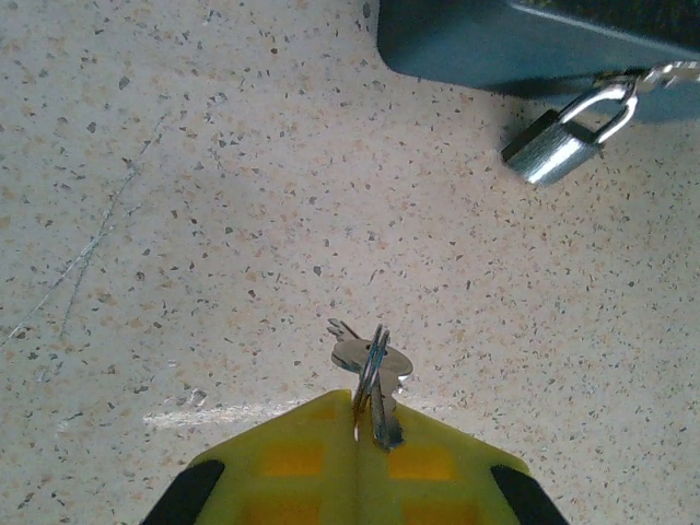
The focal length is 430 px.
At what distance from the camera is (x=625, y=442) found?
248 mm

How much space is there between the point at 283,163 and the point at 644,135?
0.190 meters

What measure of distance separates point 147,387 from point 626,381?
24.9 cm

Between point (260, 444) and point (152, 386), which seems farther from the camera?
point (152, 386)

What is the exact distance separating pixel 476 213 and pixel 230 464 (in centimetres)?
16.2

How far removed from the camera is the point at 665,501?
10.47 inches

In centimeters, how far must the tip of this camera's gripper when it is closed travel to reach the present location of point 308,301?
8.8

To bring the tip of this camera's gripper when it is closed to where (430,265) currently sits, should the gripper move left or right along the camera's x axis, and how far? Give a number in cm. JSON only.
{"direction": "right", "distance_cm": 3.5}

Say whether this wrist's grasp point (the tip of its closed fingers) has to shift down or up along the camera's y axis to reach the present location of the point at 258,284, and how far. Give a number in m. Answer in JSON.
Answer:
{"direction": "up", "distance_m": 0.025}

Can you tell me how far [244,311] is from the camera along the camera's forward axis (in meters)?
0.169

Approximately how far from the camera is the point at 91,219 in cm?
14.9

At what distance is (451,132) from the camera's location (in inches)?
7.33

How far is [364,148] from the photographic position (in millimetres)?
175

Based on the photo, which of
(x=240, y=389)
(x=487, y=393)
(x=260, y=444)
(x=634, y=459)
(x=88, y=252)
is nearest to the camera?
(x=260, y=444)

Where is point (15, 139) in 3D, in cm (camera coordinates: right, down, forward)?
(-11.0, -4.0, 13.9)

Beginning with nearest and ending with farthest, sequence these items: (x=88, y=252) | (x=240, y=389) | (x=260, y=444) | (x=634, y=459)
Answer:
(x=260, y=444) → (x=88, y=252) → (x=240, y=389) → (x=634, y=459)

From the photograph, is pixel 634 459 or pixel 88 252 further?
pixel 634 459

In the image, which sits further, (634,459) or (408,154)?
(634,459)

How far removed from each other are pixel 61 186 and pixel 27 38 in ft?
0.154

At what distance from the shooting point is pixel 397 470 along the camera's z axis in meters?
0.069

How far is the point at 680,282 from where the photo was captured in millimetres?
244

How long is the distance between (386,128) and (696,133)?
0.601 feet

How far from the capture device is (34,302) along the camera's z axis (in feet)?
0.482

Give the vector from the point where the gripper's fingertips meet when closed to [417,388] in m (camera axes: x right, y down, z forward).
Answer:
(0.030, 0.025, 0.106)

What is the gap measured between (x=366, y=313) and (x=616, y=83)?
130 millimetres

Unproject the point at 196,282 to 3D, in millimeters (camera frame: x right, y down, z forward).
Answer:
(-59, 8, 162)

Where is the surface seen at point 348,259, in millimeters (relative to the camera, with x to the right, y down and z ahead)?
(-1, -1, 180)
